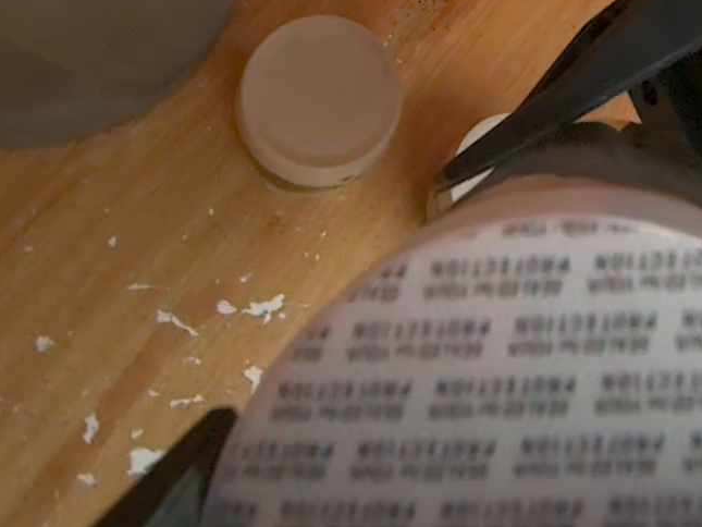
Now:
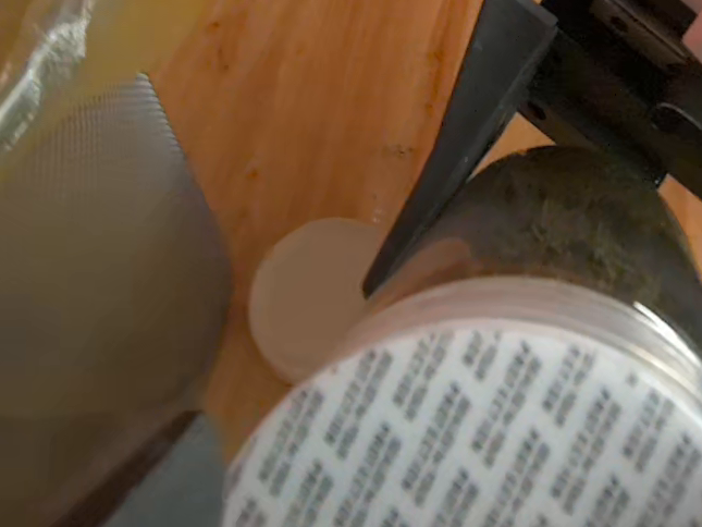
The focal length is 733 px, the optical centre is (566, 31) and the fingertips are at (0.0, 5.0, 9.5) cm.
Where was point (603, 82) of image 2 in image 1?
out of view
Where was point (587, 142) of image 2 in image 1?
[693, 148]
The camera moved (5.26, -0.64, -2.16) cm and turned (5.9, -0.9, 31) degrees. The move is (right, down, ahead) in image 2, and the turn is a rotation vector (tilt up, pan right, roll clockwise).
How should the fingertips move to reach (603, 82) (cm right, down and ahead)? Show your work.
Match in image 1: out of view, so can't triangulate
Depth by eye: about 21.6 cm
Right of the camera = (x - centre x) * depth / focal length = (603 - 566) * 21.6 / 733 = 1.1 cm
Down from the camera = (y - centre y) * depth / focal length = (82 - 31) * 21.6 / 733 = 1.5 cm
Offset = (right, down, depth) - fingertips = (1.1, 1.5, 21.6) - (0.0, 5.0, 9.5) = (1.1, -3.5, 12.1) cm
Between the fingers? no
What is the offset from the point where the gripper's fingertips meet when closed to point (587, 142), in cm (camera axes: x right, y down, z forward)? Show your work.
Match in image 1: (693, 148)
Lens distortion: small
With the camera's turn undone = (693, 148) rotated by (-5.9, 0.9, -31) degrees = (770, 136)
Parallax in x = 770 - 587 = 183 px
Pixels from centre = 770 - 566 = 204 px
Depth = (focal length * move right - pixels from centre * move ahead) / parallax = (733 * 5.26 - 204 * (-2.16)) / 183 = (3855.58 - (-440.64)) / 183 = 4296.22 / 183 = 23.5 cm
Right of the camera: about 0.6 cm
Down from the camera: about 3.3 cm
Offset = (right, down, depth) - fingertips = (0.6, 3.3, 23.5) - (0.0, 5.0, 9.5) = (0.6, -1.7, 14.0) cm
Between the fingers? no
